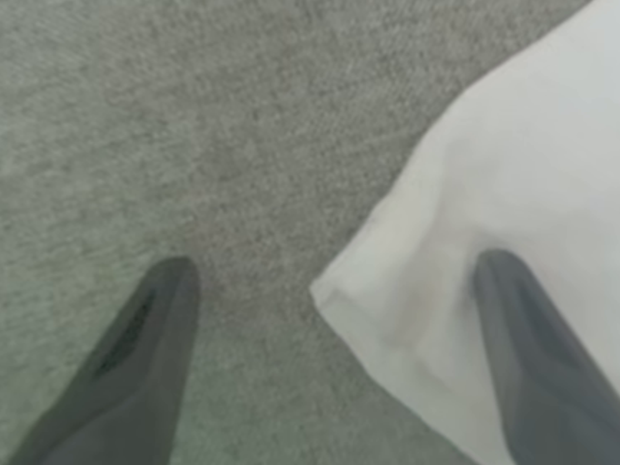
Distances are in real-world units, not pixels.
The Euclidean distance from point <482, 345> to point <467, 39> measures 4.6 centimetres.
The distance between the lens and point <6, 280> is 10.9 centimetres.
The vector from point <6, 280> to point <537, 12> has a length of 9.0 centimetres.
